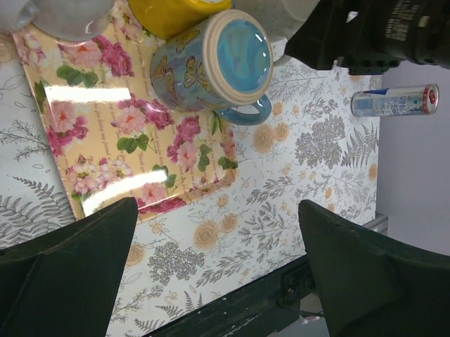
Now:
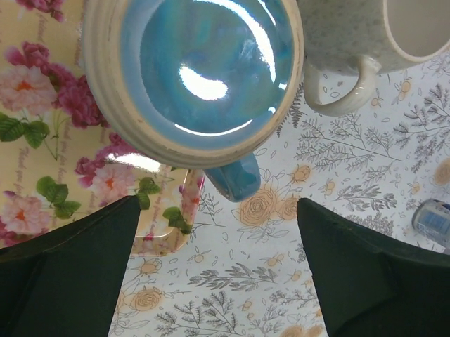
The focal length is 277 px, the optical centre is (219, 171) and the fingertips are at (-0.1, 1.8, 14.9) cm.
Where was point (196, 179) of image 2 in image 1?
[228, 133]
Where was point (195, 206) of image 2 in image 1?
[234, 149]
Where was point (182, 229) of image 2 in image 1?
[232, 166]
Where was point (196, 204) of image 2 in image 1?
[234, 147]
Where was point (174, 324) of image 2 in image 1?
[250, 234]
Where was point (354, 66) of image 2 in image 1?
[281, 35]
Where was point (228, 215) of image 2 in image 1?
[250, 151]
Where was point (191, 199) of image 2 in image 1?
[230, 146]
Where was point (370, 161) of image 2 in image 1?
[310, 84]
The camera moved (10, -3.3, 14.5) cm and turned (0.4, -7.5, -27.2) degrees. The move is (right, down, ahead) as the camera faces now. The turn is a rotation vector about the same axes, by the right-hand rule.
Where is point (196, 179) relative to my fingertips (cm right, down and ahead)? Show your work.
Same point in image 1: (228, 133)
Lens distortion: small
Without the rotation = (228, 133) rotated by (-0.4, 7.5, 27.2) degrees = (280, 151)
Parallax in x = 280 - 196 = 84 px
Pixels from centre = 280 - 219 = 61 px
Depth = (focal length * move right - pixels from centre * move ahead) / parallax = (277 * 10 - 61 * 14.5) / 84 = (2770 - 884.5) / 84 = 1885.5 / 84 = 22.4 cm
Right of the camera = (x - centre x) * depth / focal length = (196 - 219) * 22.4 / 277 = -1.9 cm
Down from the camera = (y - centre y) * depth / focal length = (179 - 171) * 22.4 / 277 = 0.6 cm
Offset = (right, down, depth) - fingertips = (-1.9, 0.6, 22.4) - (-0.1, 1.8, 14.9) = (-1.8, -1.2, 7.5) cm
Between the fingers? no
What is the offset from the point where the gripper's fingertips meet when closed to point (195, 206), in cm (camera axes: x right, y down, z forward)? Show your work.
Same point in image 1: (234, 149)
Lens distortion: small
Without the rotation = (234, 149) rotated by (-0.4, 7.5, 27.2) degrees = (278, 169)
Parallax in x = 278 - 195 = 83 px
Pixels from centre = 278 - 219 = 59 px
Depth = (focal length * move right - pixels from centre * move ahead) / parallax = (277 * 10 - 59 * 14.5) / 83 = (2770 - 855.5) / 83 = 1914.5 / 83 = 23.1 cm
Right of the camera = (x - centre x) * depth / focal length = (195 - 219) * 23.1 / 277 = -2.0 cm
Down from the camera = (y - centre y) * depth / focal length = (206 - 171) * 23.1 / 277 = 2.9 cm
Offset = (right, down, depth) - fingertips = (-2.0, 2.9, 23.1) - (-0.1, 1.8, 14.9) = (-1.9, 1.1, 8.2) cm
Between the fingers? no
